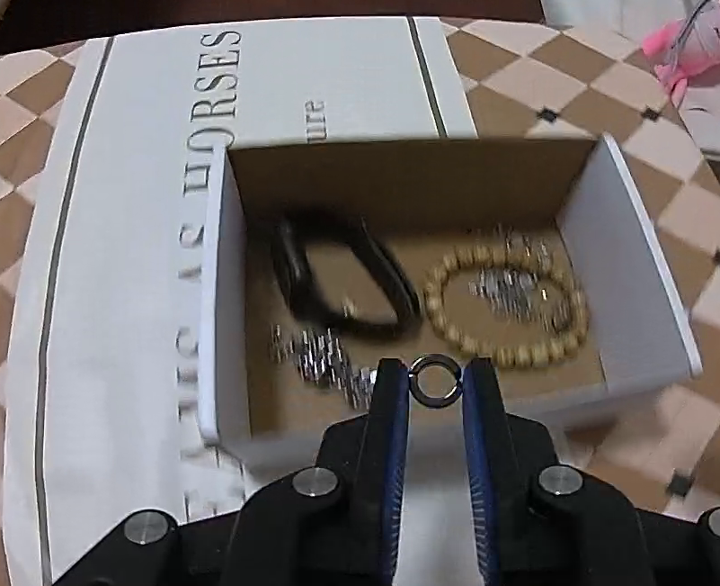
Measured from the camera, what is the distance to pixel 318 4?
1069 mm

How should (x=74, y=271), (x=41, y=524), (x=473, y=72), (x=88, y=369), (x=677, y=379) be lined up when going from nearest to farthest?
(x=677, y=379) < (x=41, y=524) < (x=88, y=369) < (x=74, y=271) < (x=473, y=72)

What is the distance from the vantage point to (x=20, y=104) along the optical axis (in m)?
0.32

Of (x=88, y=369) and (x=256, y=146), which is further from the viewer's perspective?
(x=88, y=369)

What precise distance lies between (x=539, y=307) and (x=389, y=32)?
225 millimetres

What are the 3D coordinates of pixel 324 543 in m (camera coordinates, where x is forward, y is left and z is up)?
(0.069, 0.006, -0.034)

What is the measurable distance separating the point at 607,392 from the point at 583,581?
0.14 m

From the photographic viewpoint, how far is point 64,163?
298 mm

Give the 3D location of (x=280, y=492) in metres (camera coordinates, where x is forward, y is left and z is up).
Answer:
(0.073, 0.012, -0.028)

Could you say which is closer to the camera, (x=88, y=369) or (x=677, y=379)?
(x=677, y=379)

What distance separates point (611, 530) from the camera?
61 millimetres

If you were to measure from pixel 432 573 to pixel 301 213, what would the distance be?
17.4 cm

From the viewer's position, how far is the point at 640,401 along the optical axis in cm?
21.6

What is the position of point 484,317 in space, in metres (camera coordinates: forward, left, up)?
(0.264, -0.060, -0.012)

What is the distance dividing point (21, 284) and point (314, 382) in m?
0.17

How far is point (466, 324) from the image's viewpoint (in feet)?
0.86

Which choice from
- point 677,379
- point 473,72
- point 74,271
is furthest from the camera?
point 473,72

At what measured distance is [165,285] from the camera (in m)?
0.27

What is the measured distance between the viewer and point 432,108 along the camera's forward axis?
0.33 m

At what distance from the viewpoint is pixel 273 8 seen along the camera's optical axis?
105.8 centimetres

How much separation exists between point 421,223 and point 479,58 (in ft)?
0.52

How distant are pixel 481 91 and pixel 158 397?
0.27m

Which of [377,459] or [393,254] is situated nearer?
[377,459]
